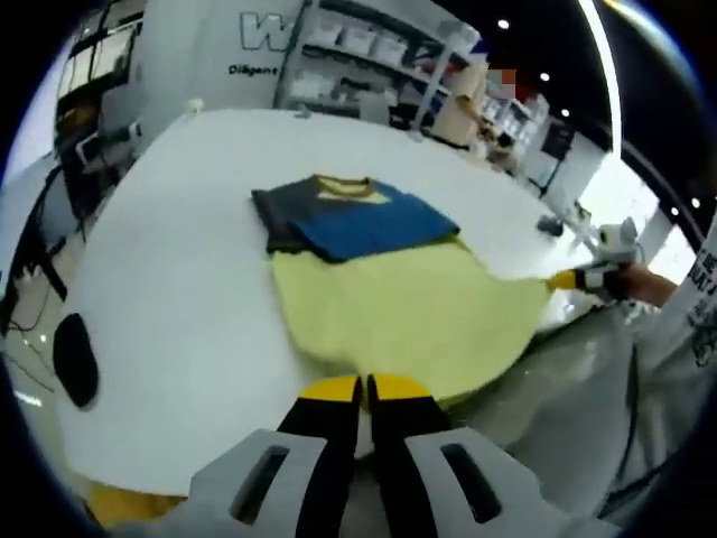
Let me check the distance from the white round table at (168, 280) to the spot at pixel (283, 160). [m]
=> It's about 0.378 m.
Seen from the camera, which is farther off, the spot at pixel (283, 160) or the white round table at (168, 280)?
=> The spot at pixel (283, 160) sits farther back.
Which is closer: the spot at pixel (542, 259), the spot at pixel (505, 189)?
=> The spot at pixel (542, 259) sits closer.
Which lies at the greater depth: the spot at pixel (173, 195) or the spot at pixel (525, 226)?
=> Looks like the spot at pixel (525, 226).
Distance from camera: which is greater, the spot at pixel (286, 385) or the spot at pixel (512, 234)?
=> The spot at pixel (512, 234) lies farther out.
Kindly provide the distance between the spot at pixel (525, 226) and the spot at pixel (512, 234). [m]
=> Roughly 0.212 m in a straight line.
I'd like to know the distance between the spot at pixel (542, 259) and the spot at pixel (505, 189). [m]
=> It comes to 0.680 m.
